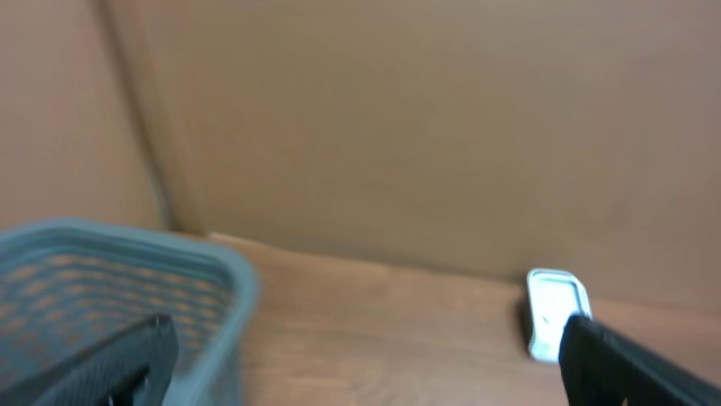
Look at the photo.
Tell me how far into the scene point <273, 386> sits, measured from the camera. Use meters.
0.542 m
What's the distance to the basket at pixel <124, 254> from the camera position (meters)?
0.393 m
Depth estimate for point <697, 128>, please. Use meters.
0.501 m
